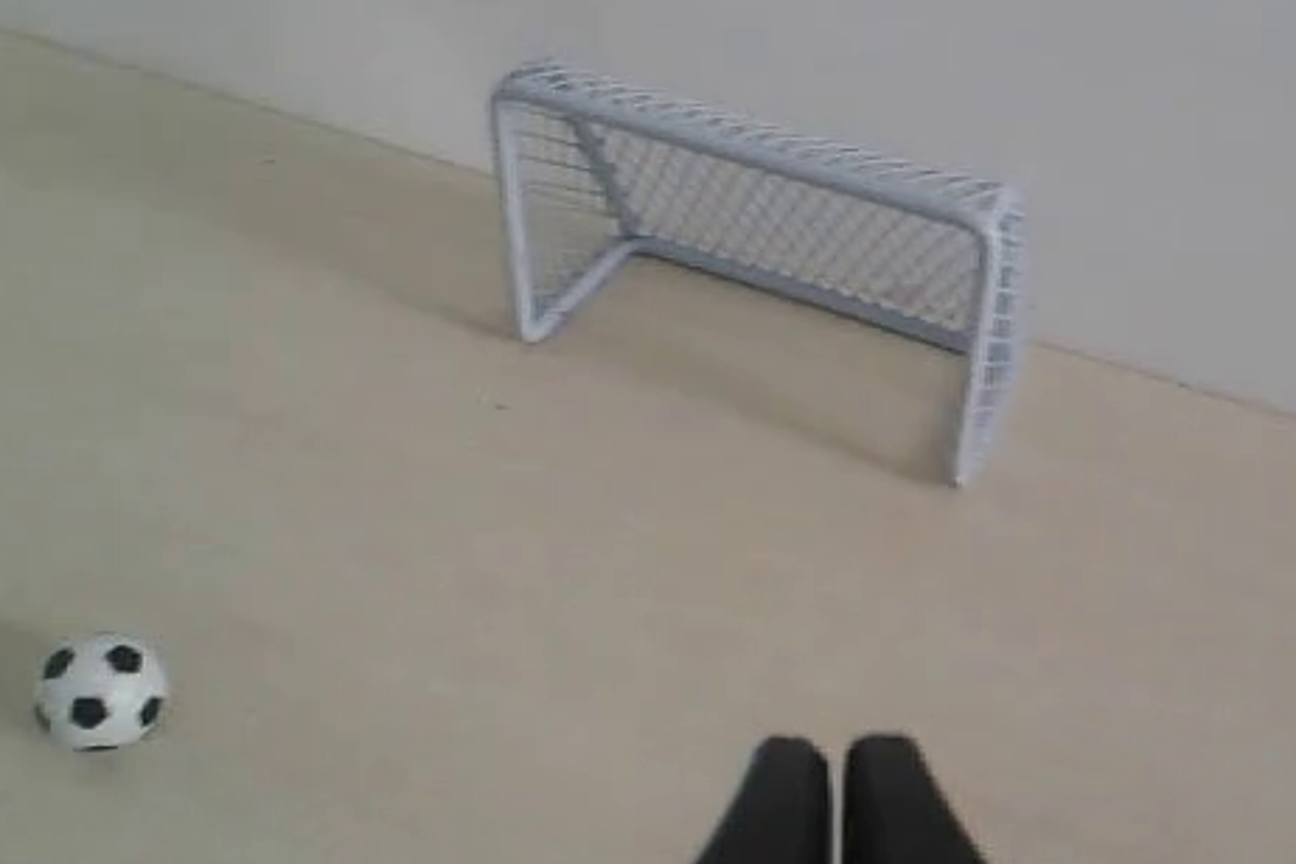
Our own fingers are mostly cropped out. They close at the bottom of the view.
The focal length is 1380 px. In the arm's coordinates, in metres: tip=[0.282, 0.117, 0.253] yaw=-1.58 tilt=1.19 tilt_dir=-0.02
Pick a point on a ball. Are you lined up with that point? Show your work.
Ball: pixel (102, 688)
Going straight down, the gripper lands: below the image
Offset right in the image: about -0.204 m
Offset up in the image: about 0.189 m
Image right, in the arm's axes = (cos(yaw), sin(yaw)) = (cos(-1.58), sin(-1.58)) = (-0.009, -1.000)
Image up, in the arm's axes = (-sin(yaw), cos(yaw)) = (1.000, -0.009)
Move = offset right * image right + offset up * image up = -0.204 * (-0.009, -1.000) + 0.189 * (1.000, -0.009) = (0.191, 0.202) m
Target = tip + move = (0.282, 0.117) + (0.191, 0.202) = (0.473, 0.319) m
Distance to move = sqrt(0.191^2 + 0.202^2) = 0.278 m
Lined up (within 0.02 m)? 0.278 >= 0.02, so no
